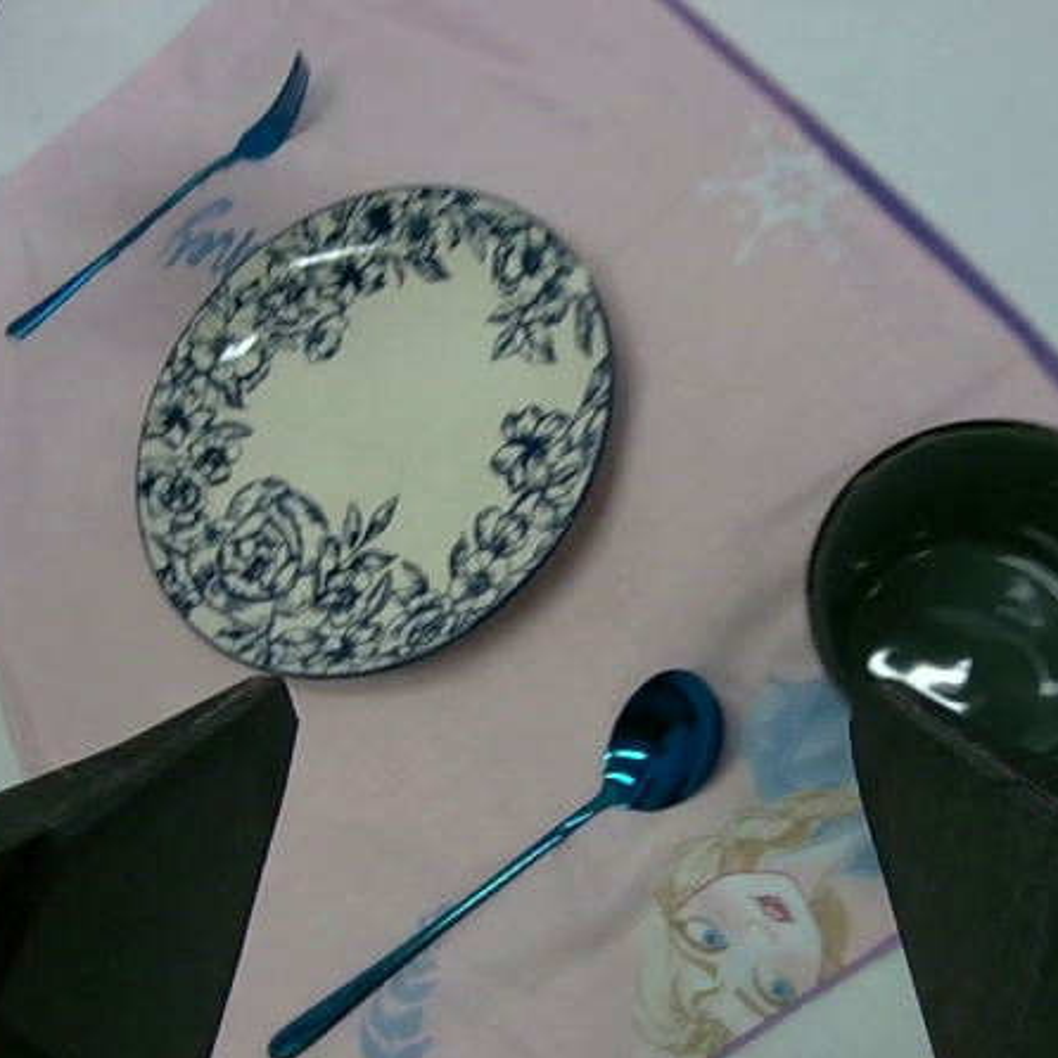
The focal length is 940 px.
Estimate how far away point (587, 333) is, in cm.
36.2
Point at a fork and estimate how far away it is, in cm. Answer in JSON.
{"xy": [271, 131], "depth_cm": 47.0}
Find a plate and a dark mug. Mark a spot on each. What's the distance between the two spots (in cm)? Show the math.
Plate: pixel (375, 425), depth ≈ 39.4 cm
Dark mug: pixel (1004, 570), depth ≈ 29.6 cm
Gap in the image plane ≈ 22.8 cm
Depth gap = 39.4 - 29.6 = 9.8 cm
Straight-line distance = √(gap in the image plane² + depth gap²) = √(22.8² + 9.8²) = 24.8 cm
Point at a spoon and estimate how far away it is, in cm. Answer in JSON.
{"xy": [665, 736], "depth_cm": 30.0}
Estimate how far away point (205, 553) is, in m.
0.397
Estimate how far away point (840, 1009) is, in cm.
28.4
